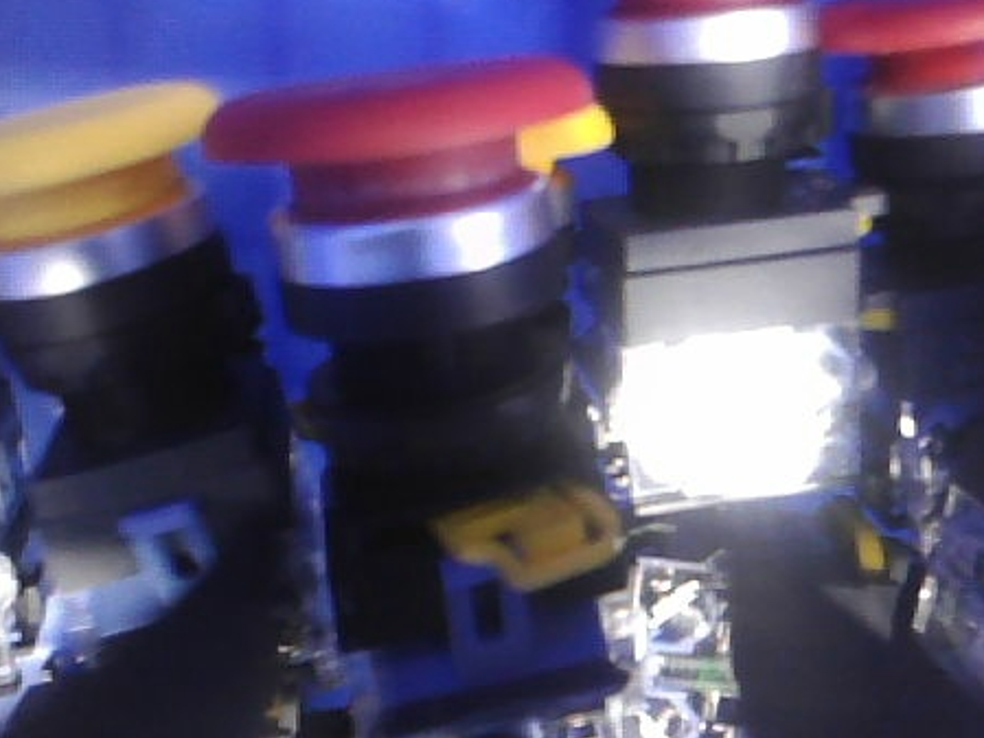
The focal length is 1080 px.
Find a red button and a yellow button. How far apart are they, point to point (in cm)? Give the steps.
Red button: pixel (415, 141), depth ≈ 10.2 cm
Yellow button: pixel (75, 167), depth ≈ 11.4 cm
Difference across the image ≈ 3.7 cm
Depth difference = 11.4 - 10.2 = 1.2 cm
Distance = sqrt(difference across the image^2 + depth difference^2) = sqrt(3.7^2 + 1.2^2) = 3.9 cm
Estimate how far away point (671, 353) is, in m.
0.126
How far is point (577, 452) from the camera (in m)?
0.117
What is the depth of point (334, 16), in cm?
15.4
